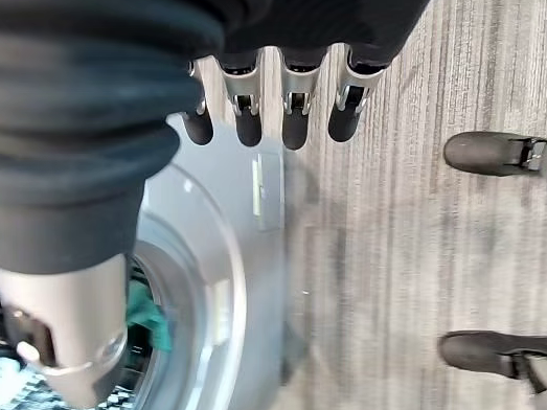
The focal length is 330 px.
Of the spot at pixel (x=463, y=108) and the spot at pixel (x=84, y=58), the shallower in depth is the spot at pixel (x=84, y=58).
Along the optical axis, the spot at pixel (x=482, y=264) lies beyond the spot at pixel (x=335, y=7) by 0.461 m.
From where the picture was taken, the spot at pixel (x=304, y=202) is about 0.638 m away.
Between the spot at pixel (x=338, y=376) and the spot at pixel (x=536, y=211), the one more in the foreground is the spot at pixel (x=536, y=211).
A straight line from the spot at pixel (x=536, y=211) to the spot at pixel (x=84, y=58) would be 0.626 m long.
